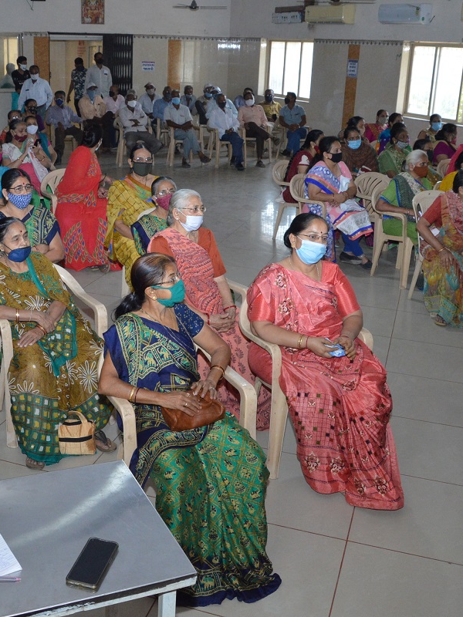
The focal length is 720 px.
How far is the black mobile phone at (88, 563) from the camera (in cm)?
177.1
